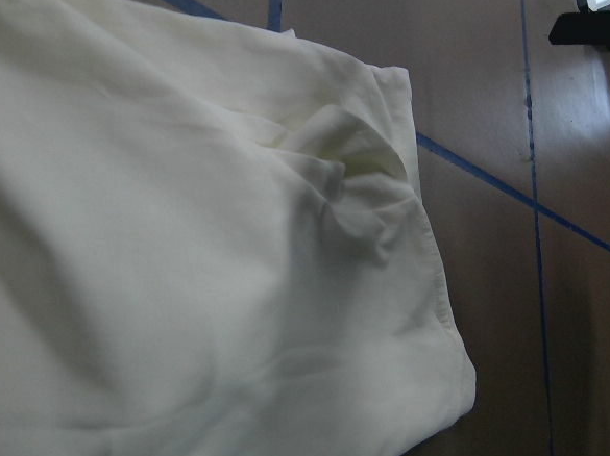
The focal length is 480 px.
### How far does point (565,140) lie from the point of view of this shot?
I'd say 66.4 centimeters.

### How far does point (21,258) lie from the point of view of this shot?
I'd say 17.4 centimeters.

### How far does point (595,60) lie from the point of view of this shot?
I'd say 84.1 centimeters.

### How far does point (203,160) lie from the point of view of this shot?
I'd say 23.2 centimeters.

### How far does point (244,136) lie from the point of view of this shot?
I'd say 25.9 centimeters.

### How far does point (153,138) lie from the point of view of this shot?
I'd say 21.2 centimeters.

